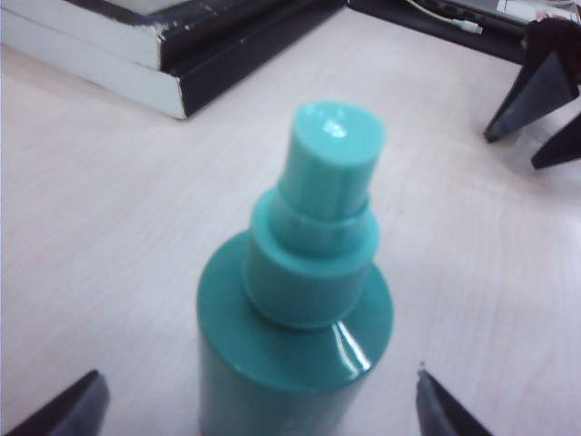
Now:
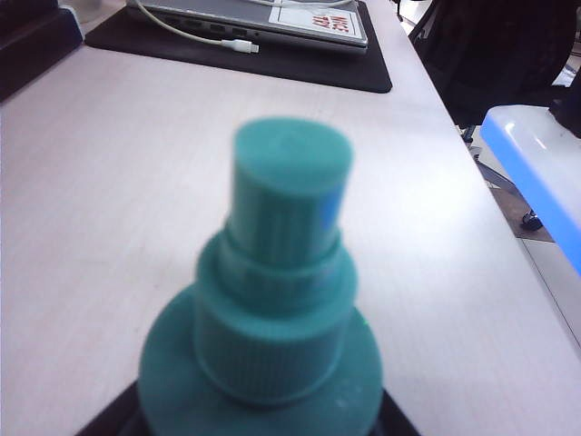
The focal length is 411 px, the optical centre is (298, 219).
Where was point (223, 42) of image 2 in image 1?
[454, 21]
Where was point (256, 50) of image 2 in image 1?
[480, 32]
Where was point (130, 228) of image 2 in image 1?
[389, 130]
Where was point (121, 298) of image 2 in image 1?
[387, 165]
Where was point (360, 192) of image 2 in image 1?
hidden
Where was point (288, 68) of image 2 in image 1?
[505, 50]
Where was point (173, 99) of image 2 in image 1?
[413, 57]
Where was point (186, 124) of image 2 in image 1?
[423, 76]
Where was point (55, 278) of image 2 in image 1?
hidden
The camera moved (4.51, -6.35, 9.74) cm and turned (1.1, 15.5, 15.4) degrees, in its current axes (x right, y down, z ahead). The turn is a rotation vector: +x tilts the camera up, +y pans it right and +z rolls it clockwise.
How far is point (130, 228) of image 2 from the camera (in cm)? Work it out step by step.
In image 1: (389, 130)
Lens distortion: small
Corrected for the turn = (389, 130) rotated by (-1.1, -15.5, -15.4) degrees = (252, 134)
Shift in x = 252 − 130 = 122 px
Pixels from centre = 252 − 298 = -46 px
Depth = (focal length × move right − pixels from centre × move ahead) ÷ shift = (411 × 4.51 − (-46) × 9.74) ÷ 122 = (1853.61 − (-448.04)) ÷ 122 = 2301.65 ÷ 122 = 18.9 cm
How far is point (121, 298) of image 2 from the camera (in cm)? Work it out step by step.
In image 1: (387, 165)
Lens distortion: small
Corrected for the turn = (387, 165) rotated by (-1.1, -15.5, -15.4) degrees = (260, 167)
Shift in x = 260 − 121 = 139 px
Pixels from centre = 260 − 298 = -38 px
Depth = (focal length × move right − pixels from centre × move ahead) ÷ shift = (411 × 4.51 − (-38) × 9.74) ÷ 139 = (1853.61 − (-370.12)) ÷ 139 = 2223.73 ÷ 139 = 16.0 cm
